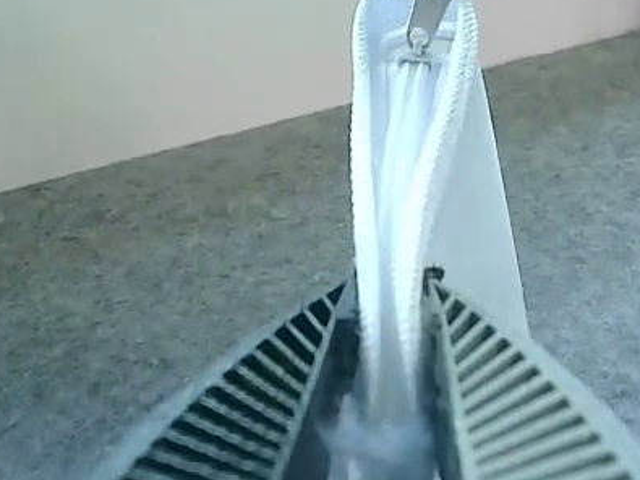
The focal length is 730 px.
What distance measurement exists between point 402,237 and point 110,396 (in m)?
0.265

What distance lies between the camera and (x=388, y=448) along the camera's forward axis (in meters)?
0.122

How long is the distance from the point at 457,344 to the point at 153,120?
1.491 feet

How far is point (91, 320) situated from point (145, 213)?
91 millimetres

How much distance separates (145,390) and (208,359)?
3.2cm

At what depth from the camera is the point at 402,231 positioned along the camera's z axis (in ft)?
0.458

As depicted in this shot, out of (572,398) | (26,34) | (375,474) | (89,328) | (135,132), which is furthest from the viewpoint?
(135,132)

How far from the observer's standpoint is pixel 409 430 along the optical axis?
12.2cm

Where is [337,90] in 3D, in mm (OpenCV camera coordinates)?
(14, -117, 565)

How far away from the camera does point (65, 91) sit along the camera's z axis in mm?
503

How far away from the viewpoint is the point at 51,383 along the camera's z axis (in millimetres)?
377

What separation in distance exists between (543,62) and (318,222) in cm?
27.0

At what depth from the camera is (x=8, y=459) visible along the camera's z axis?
346 mm

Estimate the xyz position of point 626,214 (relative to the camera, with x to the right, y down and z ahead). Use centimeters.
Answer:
(18.5, -1.5, 42.9)

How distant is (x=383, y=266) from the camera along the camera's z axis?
5.42 inches

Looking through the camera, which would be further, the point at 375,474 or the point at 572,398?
the point at 375,474

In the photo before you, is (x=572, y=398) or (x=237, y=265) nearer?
(x=572, y=398)

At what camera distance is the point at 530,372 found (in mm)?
104

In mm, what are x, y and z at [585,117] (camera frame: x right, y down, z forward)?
(194, -89, 516)

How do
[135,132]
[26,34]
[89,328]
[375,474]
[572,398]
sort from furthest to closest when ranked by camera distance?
[135,132]
[26,34]
[89,328]
[375,474]
[572,398]

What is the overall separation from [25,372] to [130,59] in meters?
0.222

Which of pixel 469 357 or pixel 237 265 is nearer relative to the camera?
pixel 469 357

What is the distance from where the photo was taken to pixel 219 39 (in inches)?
20.29
